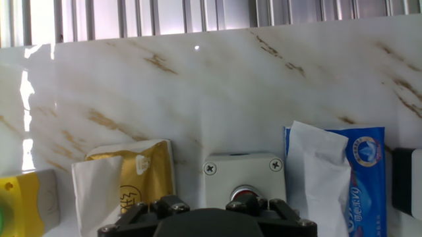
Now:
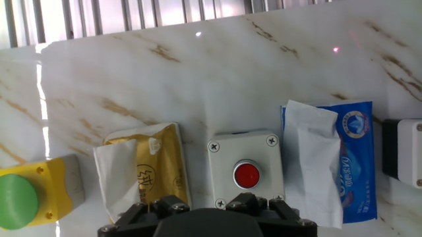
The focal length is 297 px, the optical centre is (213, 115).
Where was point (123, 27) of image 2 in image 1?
[118, 34]
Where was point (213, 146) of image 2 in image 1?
[210, 168]
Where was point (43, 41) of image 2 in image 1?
[29, 43]
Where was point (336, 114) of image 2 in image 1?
[347, 139]
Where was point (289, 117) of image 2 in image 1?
[293, 140]
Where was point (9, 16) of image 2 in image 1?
out of view
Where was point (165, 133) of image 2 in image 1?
[155, 151]
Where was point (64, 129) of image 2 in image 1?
[44, 140]
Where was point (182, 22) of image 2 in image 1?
[182, 31]
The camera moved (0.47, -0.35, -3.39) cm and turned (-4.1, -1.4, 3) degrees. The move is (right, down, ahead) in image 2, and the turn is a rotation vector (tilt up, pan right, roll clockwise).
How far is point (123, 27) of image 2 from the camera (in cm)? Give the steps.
Match in image 1: (118, 34)
Lens distortion: small
Without the rotation = (118, 34) rotated by (4.1, 1.4, -3) degrees = (119, 16)
Disparity in y = 16 - 27 = -11 px
Pixels from centre = 16 - 115 = -99 px
Depth = (focal length × move down - pixels from centre × move ahead) / disparity = (297 × (-0.35) - (-99) × (-3.39)) / (-11) = (-103.95 - 335.61) / (-11) = -439.56 / (-11) = 40.0 cm
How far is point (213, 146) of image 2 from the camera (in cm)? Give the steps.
Match in image 1: (210, 168)
Lens distortion: small
Without the rotation = (210, 168) rotated by (4.1, 1.4, -3) degrees = (219, 146)
Disparity in x = 219 - 213 = 6 px, too small to triangulate
Depth ≈ 30.9 cm
